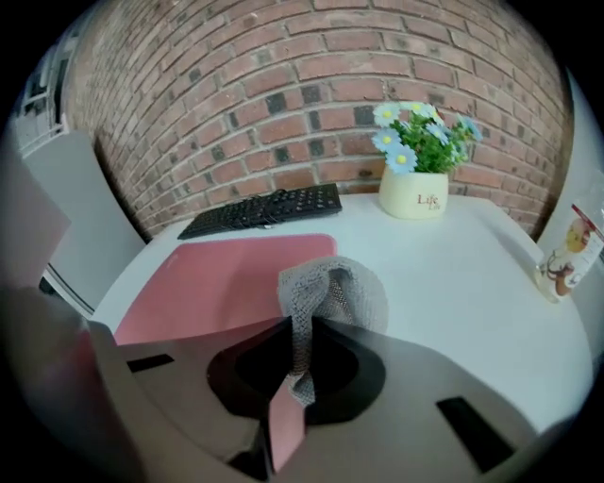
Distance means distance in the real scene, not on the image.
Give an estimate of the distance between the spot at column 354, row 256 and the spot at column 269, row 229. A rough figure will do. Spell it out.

sixteen centimetres

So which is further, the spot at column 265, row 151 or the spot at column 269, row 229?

the spot at column 265, row 151

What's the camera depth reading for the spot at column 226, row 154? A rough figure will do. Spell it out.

thirty-one centimetres

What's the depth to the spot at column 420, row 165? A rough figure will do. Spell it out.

sixteen centimetres

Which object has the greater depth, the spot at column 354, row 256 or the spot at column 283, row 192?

the spot at column 283, row 192

